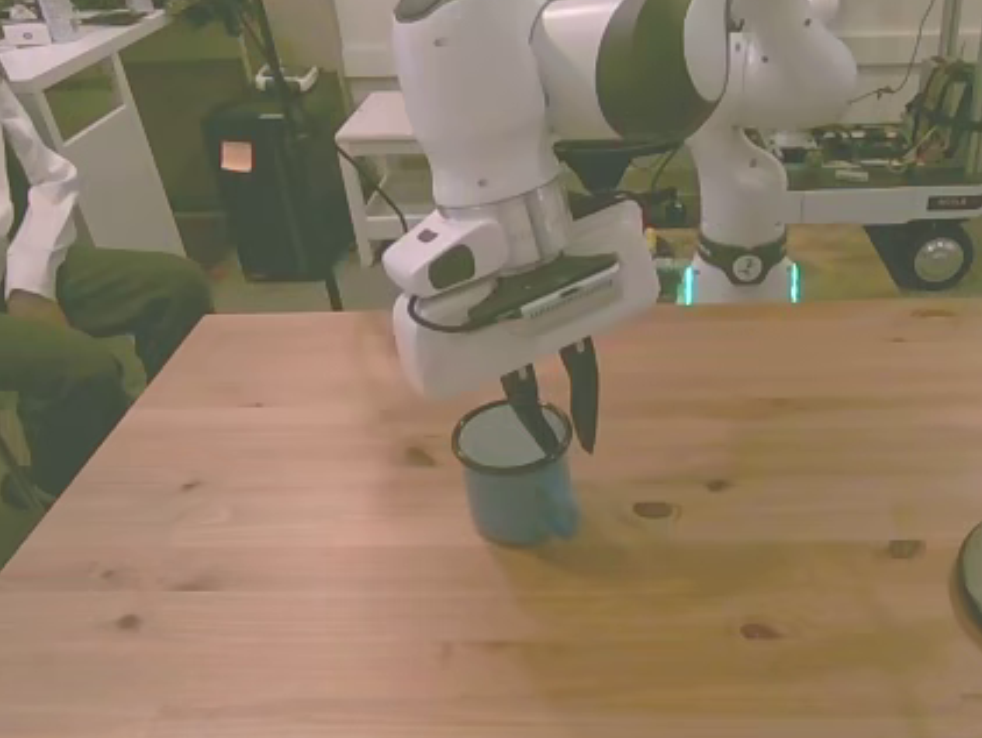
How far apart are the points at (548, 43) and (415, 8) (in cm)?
9.3
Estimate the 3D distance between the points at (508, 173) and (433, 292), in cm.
9.1
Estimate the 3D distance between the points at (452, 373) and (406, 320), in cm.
5.0
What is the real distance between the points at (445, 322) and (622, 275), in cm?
13.9
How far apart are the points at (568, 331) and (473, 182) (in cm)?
13.8
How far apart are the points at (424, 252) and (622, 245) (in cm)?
15.2
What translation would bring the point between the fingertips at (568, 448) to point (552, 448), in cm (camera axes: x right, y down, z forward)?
-1.1, -0.2, -2.2
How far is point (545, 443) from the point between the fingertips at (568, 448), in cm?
3.2
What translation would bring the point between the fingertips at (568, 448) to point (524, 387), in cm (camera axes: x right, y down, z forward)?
-3.0, -4.9, -5.1
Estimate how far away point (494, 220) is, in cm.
58.6
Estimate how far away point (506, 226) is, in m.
0.59
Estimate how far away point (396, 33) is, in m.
0.56
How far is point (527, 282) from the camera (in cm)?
63.8
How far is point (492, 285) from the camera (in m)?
0.62
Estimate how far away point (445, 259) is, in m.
0.58
